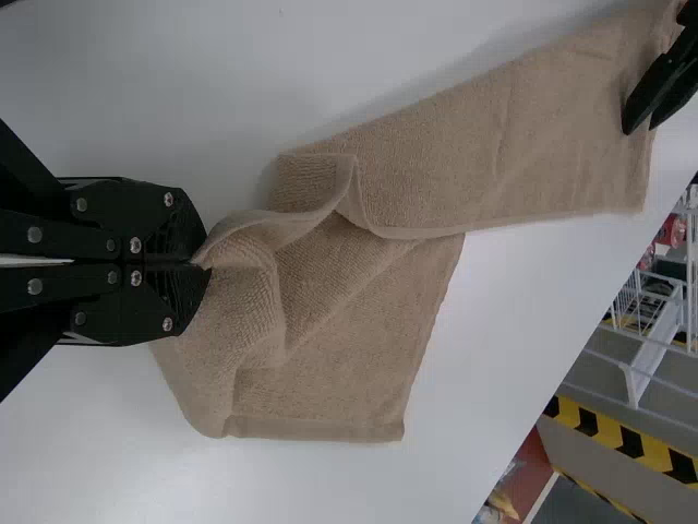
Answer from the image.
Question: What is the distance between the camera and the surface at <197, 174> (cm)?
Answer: 25.9

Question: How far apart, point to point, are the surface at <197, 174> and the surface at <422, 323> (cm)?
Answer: 22.2

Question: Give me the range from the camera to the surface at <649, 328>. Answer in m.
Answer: 2.012

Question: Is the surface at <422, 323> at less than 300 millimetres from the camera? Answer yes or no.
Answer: no

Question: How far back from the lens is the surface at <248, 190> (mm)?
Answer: 278

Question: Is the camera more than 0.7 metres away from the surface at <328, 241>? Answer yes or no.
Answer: no

